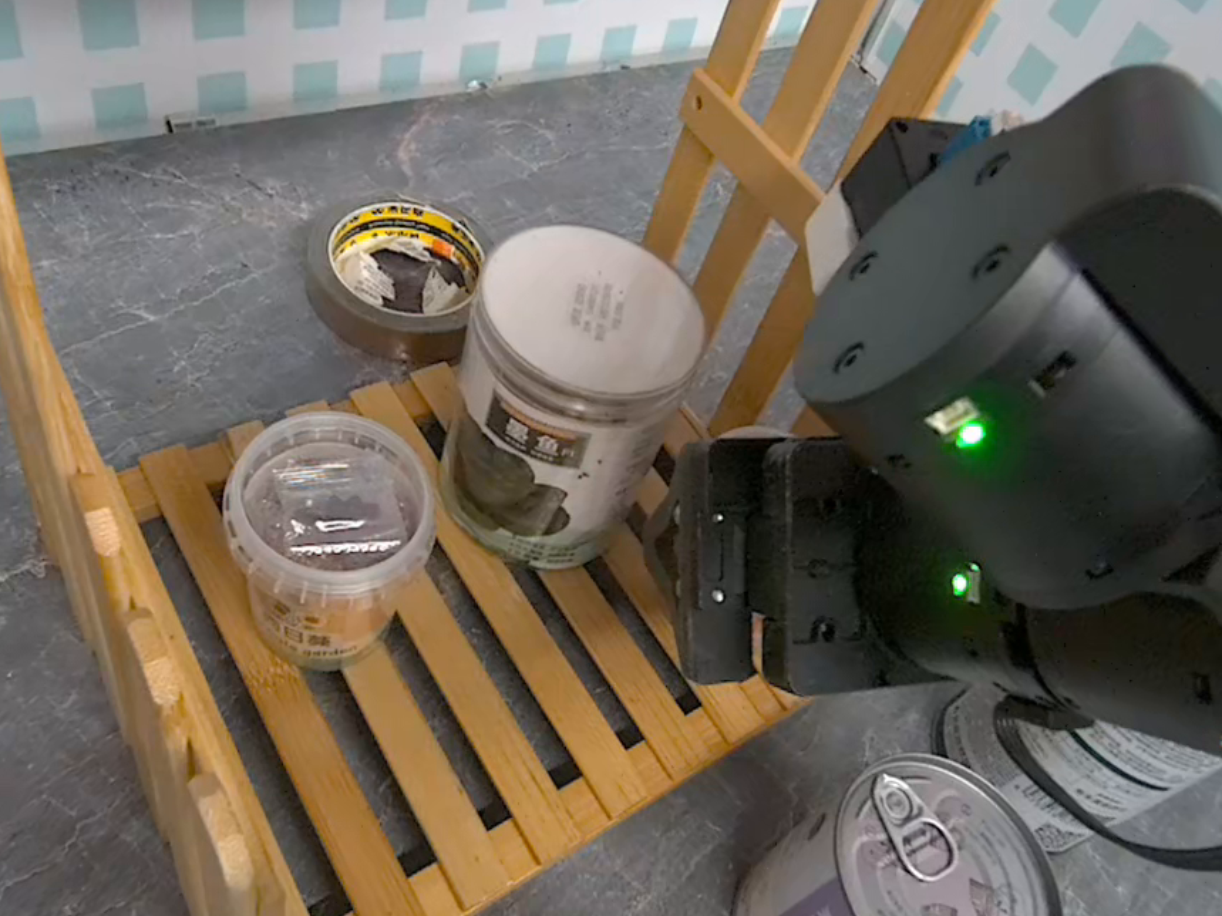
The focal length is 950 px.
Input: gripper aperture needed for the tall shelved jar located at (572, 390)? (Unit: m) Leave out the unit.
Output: 0.077
